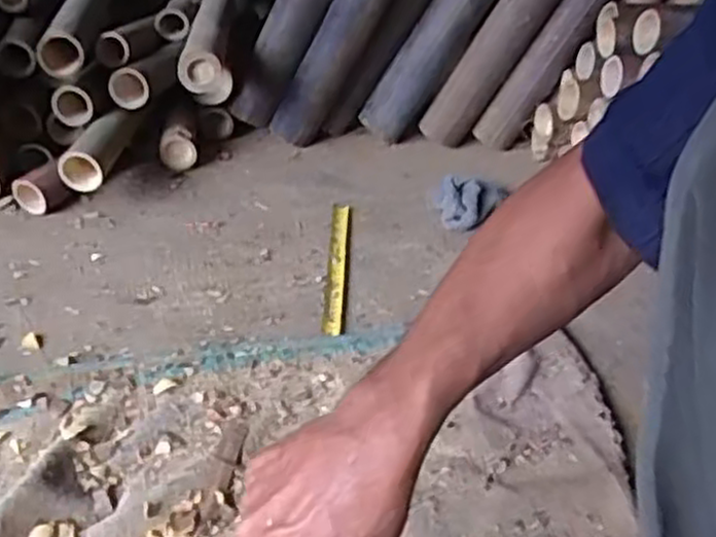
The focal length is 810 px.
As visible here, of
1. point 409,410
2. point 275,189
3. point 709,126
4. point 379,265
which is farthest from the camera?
point 275,189

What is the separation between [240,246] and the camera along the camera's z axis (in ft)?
3.313

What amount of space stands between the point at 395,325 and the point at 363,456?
0.475 m

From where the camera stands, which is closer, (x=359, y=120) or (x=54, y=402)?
(x=54, y=402)

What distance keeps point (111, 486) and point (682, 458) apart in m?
0.474

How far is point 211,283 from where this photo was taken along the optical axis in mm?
931

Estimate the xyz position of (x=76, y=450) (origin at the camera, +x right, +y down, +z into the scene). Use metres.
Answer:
(-0.238, 0.153, 0.680)

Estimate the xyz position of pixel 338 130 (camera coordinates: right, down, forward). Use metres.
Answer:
(-0.031, -0.222, 1.299)

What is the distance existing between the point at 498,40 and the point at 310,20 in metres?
0.281

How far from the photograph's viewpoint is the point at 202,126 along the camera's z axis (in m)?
1.205

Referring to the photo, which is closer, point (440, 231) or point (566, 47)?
point (440, 231)

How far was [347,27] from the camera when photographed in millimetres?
1152

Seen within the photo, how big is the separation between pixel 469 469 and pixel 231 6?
1083mm

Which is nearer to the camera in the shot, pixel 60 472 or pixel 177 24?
pixel 60 472

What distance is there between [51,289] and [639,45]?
2.634ft

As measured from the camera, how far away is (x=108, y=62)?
3.562 feet

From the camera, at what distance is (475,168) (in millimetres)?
1281

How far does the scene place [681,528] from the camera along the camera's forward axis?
15.31 inches

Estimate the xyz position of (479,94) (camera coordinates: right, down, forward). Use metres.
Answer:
(0.186, -0.267, 1.245)

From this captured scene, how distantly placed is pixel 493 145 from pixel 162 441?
76.9 cm

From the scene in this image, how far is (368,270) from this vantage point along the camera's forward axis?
993 millimetres

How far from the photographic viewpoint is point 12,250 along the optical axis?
3.144 ft

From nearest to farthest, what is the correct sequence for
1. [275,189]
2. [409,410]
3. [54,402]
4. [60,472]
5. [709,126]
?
[709,126]
[409,410]
[60,472]
[54,402]
[275,189]
